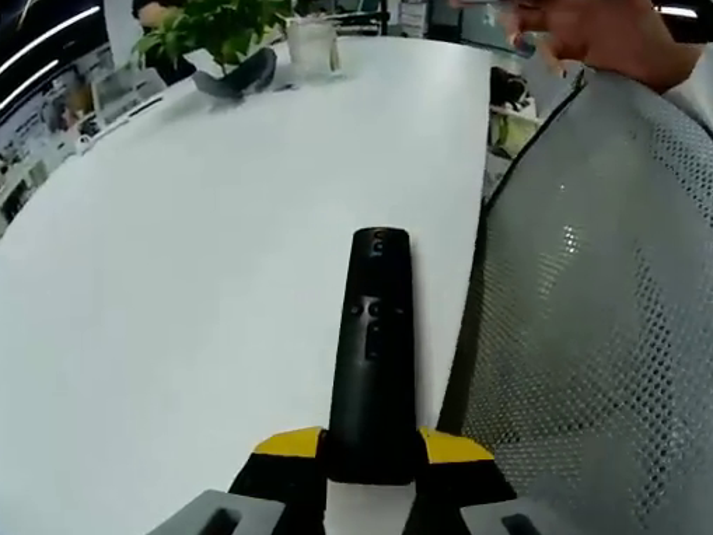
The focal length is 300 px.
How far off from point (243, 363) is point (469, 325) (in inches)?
5.55

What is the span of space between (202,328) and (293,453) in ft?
0.412

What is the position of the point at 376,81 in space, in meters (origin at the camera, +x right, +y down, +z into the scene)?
(0.032, -0.358, 0.489)

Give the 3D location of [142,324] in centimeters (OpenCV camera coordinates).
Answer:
(-16.2, 4.0, 17.7)

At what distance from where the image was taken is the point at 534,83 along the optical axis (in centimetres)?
88.5

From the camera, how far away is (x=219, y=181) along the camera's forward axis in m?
0.285

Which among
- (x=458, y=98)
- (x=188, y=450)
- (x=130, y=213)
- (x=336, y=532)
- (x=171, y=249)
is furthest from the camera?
(x=458, y=98)

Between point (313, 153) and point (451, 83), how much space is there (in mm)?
396

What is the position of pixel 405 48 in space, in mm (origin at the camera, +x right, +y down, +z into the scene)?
(156, -771, 820)

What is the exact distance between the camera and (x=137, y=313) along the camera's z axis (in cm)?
18.4

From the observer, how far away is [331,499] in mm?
110

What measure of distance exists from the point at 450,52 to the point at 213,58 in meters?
0.780

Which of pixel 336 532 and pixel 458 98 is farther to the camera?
pixel 458 98

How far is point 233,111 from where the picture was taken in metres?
0.438

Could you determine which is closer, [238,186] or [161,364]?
[161,364]

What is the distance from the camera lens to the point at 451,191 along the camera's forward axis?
0.251m

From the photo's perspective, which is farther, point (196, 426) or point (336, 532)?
point (196, 426)

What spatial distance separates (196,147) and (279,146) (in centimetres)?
14.2

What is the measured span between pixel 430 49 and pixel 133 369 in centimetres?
114.5

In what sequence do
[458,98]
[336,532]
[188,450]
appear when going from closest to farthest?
[336,532]
[188,450]
[458,98]

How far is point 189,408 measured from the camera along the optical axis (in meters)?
0.140

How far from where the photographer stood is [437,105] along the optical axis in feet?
1.314

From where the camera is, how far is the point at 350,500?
10.9 centimetres
